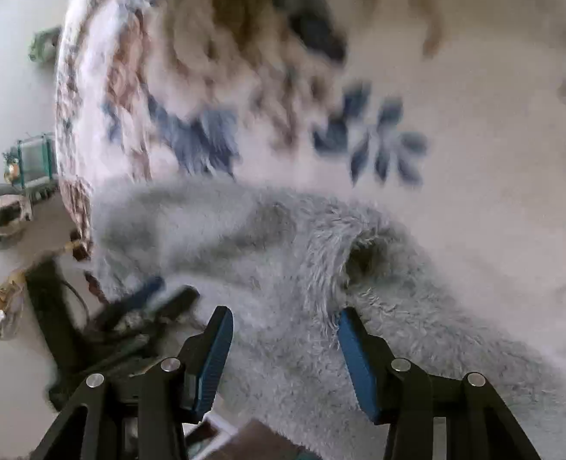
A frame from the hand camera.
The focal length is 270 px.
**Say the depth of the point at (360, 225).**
0.140 m

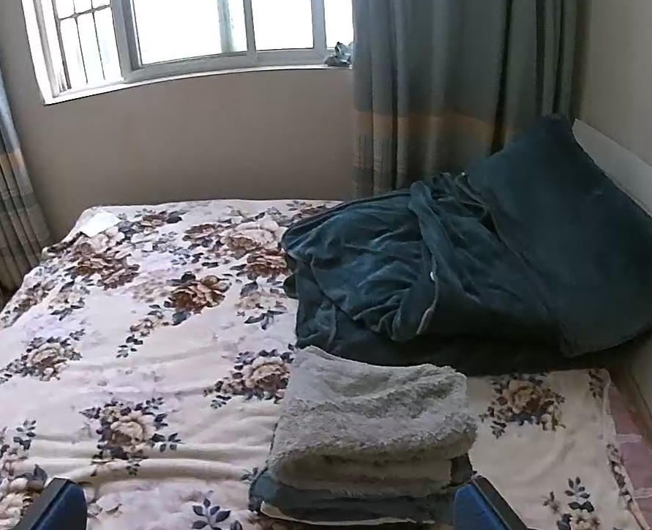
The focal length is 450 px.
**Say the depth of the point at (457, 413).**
0.562 m

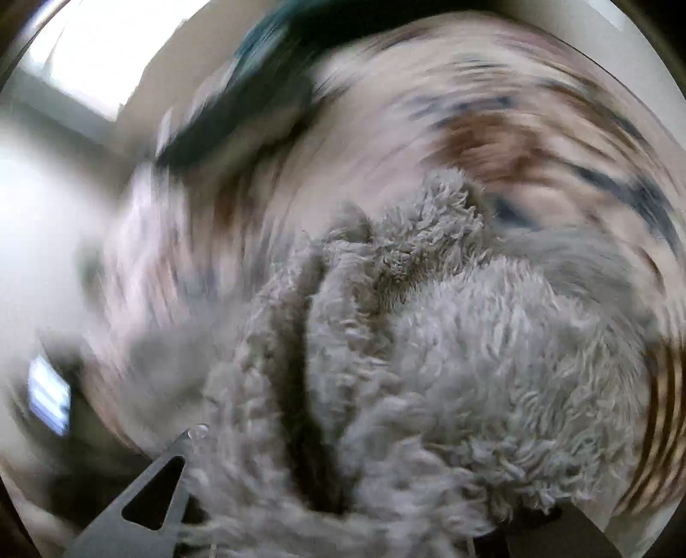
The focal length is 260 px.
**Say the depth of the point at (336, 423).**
0.061 m

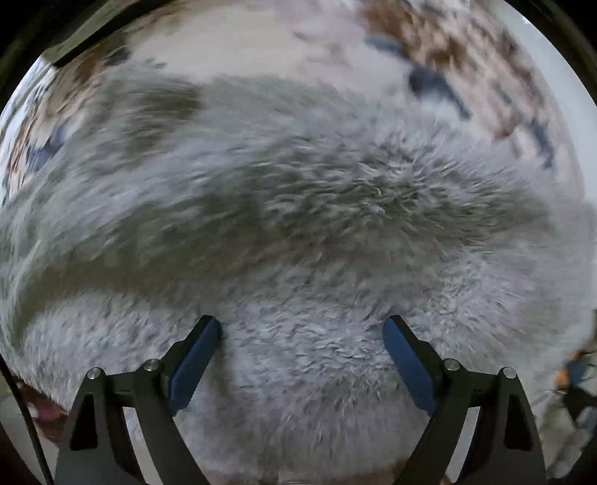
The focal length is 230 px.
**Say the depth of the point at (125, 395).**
0.052 m

